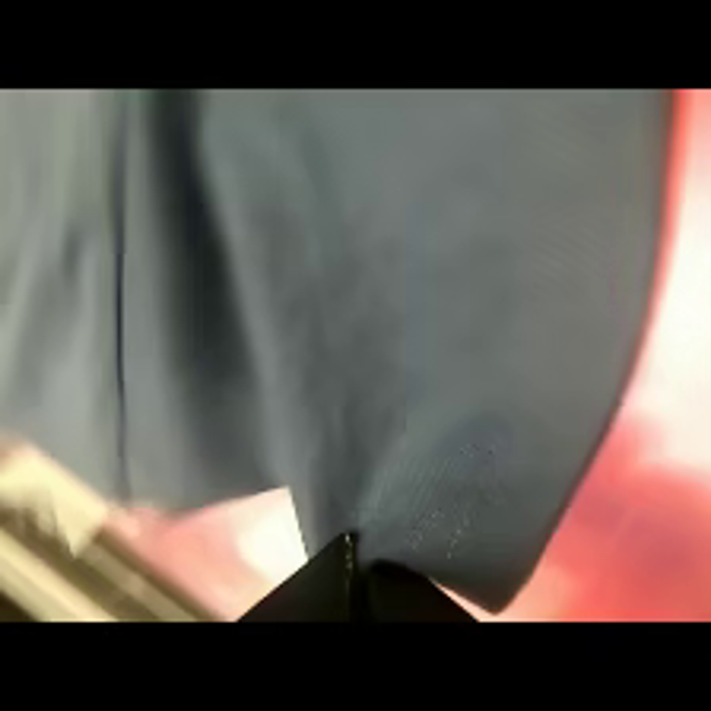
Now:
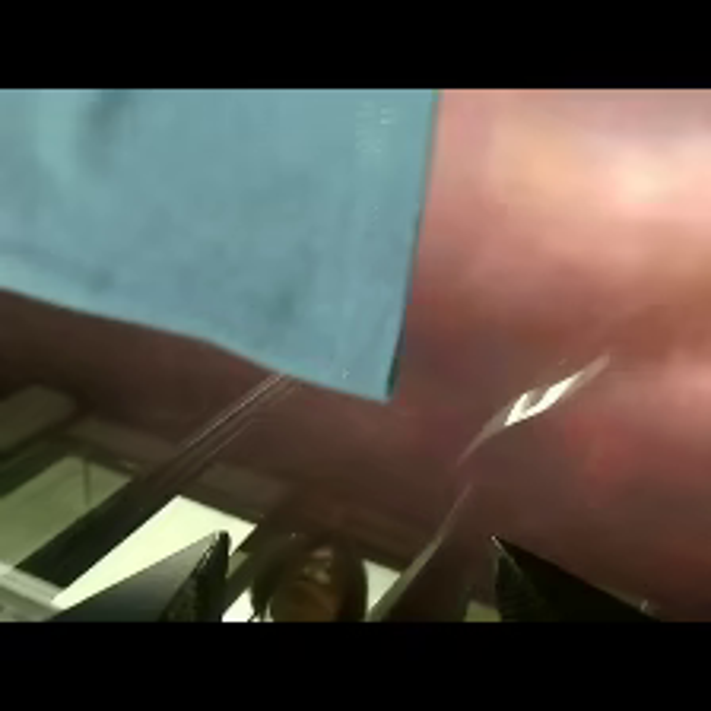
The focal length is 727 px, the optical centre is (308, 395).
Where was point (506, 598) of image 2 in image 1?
on the gripper
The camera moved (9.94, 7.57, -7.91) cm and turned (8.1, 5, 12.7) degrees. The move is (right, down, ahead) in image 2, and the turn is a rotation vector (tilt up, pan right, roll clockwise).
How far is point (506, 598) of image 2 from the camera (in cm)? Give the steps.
Match in image 1: it moves with the camera, so can't triangulate
Depth ≈ 18.0 cm
